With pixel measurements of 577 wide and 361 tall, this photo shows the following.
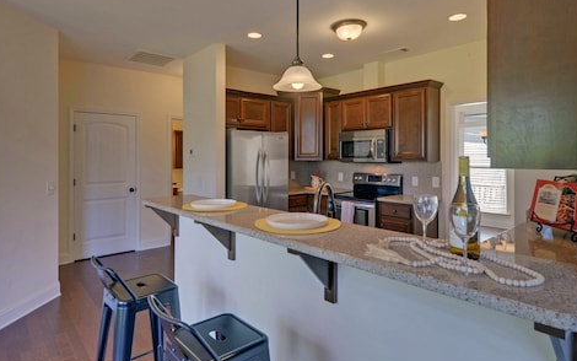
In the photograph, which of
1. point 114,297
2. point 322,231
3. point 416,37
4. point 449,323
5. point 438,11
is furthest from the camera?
point 416,37

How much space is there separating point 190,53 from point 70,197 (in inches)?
99.1

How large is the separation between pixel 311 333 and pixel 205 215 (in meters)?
0.73

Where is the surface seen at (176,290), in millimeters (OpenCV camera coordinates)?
(-614, 596, 1879)

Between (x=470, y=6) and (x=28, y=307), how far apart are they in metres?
4.77

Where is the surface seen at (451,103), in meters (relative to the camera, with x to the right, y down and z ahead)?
(1.92, -0.91, 4.11)

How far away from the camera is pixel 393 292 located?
120 cm

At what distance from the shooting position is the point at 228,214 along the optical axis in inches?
68.7

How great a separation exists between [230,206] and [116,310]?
2.41 feet

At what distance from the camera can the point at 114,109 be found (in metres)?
4.83

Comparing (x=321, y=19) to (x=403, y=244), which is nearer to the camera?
(x=403, y=244)

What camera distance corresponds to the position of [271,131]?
188 inches

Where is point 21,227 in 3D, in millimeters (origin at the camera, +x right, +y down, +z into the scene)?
(-2441, 429, 3097)

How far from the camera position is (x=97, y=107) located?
4689 millimetres

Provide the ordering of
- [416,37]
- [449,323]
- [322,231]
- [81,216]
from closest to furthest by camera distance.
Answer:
1. [449,323]
2. [322,231]
3. [416,37]
4. [81,216]

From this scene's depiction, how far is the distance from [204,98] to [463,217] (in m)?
3.57

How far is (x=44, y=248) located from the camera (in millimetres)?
3400

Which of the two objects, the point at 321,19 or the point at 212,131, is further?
the point at 212,131

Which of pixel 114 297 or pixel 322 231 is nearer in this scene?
pixel 322 231

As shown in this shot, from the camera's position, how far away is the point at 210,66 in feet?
12.9

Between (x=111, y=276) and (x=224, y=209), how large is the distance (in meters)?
0.66

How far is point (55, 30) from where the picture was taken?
11.1 feet

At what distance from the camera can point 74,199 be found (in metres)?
4.61
